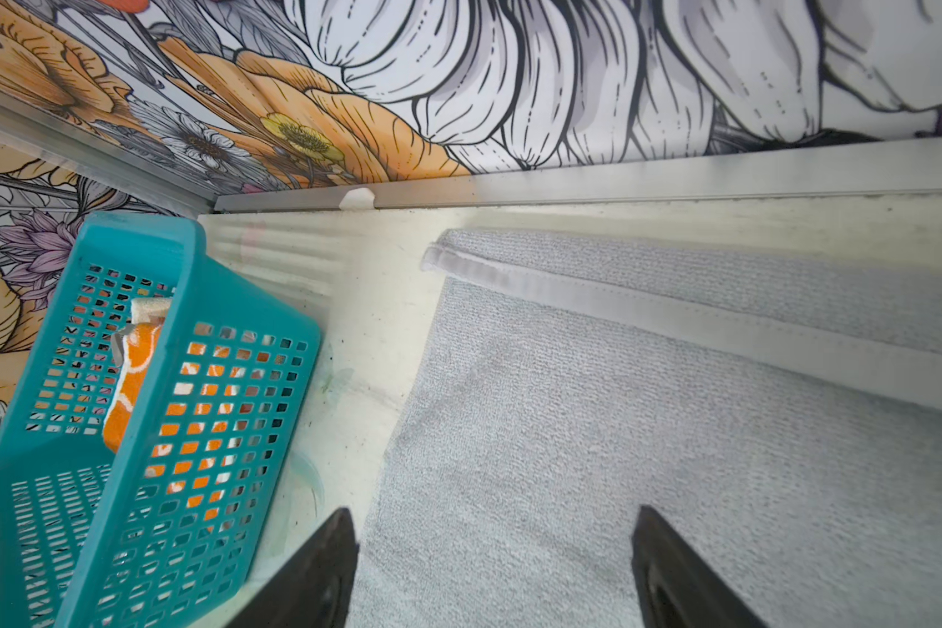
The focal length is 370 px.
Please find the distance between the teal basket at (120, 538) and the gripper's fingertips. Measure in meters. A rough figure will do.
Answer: 0.21 m
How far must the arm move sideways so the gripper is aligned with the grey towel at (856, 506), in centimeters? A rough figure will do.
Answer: right: 12 cm
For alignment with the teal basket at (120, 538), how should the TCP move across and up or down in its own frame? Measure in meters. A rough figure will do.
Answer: left: 0.18 m, down: 0.09 m
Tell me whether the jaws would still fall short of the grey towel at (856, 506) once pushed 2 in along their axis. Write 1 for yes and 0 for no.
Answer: 0
